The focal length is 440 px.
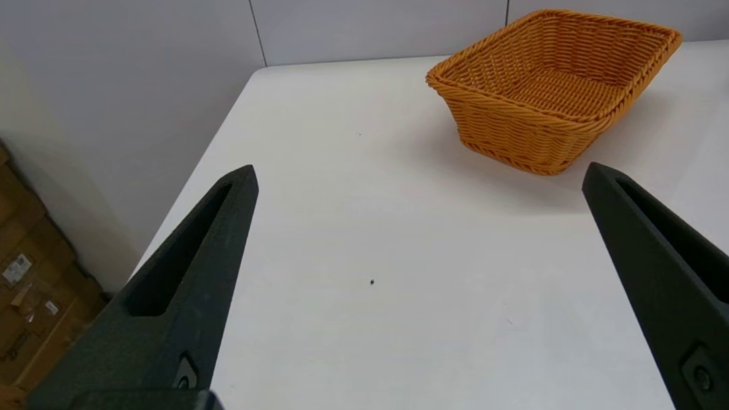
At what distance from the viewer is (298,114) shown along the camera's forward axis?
0.59 metres

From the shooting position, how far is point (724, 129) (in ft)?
1.57

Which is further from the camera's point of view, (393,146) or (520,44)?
(520,44)

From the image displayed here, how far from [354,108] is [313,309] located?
12.64 inches

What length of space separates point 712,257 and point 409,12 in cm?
64.9

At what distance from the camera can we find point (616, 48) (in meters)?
0.54

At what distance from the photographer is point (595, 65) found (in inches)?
22.35

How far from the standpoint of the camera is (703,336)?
0.07 m

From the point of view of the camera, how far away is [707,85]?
0.56 m

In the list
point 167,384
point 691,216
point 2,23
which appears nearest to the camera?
point 167,384

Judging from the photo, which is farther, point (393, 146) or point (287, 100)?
point (287, 100)

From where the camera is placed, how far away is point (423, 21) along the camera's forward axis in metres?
0.66

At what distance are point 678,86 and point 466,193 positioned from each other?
38.2cm

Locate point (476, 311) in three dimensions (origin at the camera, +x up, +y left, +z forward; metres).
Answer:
(-0.083, -0.088, 0.336)

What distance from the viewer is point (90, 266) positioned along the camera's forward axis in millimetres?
1136

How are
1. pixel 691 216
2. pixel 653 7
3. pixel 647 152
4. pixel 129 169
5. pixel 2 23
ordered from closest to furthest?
pixel 691 216 < pixel 647 152 < pixel 653 7 < pixel 2 23 < pixel 129 169

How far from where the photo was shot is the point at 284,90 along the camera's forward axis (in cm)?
65.1

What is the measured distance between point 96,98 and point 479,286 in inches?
29.81

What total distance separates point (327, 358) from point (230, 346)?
76 millimetres

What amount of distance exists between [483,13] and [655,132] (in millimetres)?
306

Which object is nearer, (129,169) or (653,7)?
(653,7)

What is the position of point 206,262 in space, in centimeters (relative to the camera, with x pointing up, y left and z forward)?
(-1.1, 3.0, 8.6)

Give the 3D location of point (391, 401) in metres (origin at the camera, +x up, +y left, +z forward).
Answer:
(-0.131, -0.018, 0.291)
